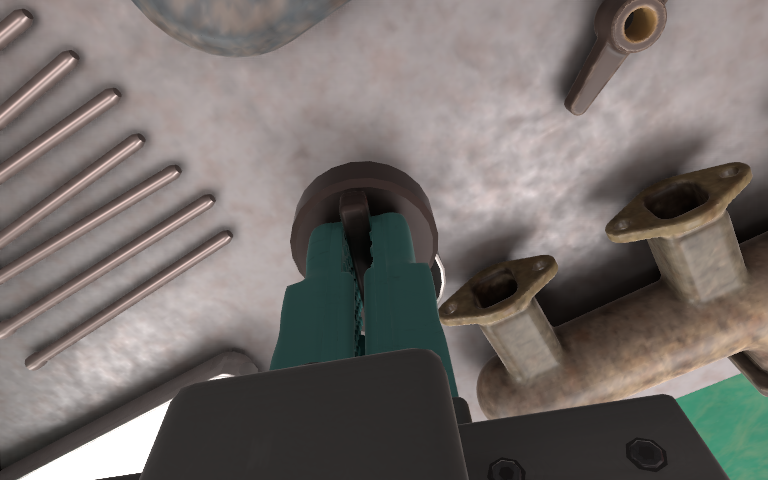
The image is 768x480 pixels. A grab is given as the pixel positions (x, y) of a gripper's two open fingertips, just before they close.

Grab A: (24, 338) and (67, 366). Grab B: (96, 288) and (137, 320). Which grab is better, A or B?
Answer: B

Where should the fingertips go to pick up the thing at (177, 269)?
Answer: [[108, 285], [143, 313]]

